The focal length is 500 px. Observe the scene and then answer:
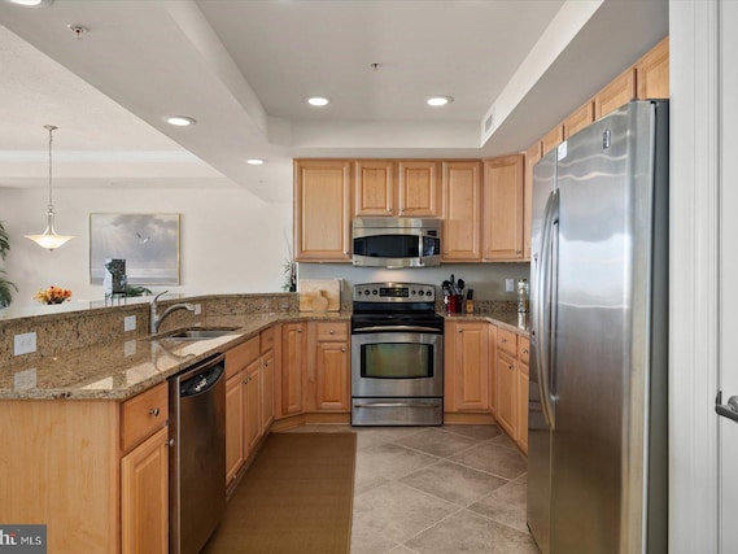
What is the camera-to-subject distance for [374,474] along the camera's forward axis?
311cm

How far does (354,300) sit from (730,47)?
366cm

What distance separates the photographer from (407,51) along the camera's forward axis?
9.17ft

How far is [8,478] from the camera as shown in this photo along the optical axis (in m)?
1.53

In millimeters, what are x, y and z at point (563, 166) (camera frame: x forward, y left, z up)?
(1933, -758, 429)

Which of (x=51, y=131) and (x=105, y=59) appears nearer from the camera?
(x=105, y=59)

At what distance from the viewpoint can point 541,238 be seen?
6.78ft

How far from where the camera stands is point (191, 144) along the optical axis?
3.90m

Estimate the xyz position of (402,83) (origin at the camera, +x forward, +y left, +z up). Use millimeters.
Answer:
(3274, -223, 1272)

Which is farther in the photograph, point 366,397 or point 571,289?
point 366,397

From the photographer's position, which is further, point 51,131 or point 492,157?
point 51,131

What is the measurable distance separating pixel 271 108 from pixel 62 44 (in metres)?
1.70

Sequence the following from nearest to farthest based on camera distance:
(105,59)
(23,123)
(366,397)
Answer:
1. (105,59)
2. (366,397)
3. (23,123)

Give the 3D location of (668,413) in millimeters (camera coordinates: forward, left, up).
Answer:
(1494, -904, -411)

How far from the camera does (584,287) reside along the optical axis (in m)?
1.73

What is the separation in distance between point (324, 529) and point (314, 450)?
1.10 metres

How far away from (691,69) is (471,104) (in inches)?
91.0

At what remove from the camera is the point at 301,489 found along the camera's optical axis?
2.90m

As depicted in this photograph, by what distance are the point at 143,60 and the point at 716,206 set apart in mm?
2365

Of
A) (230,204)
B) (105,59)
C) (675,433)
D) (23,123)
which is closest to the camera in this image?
(675,433)

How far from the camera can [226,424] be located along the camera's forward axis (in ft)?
8.63

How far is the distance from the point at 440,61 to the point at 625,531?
251cm

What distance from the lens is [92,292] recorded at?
23.5ft
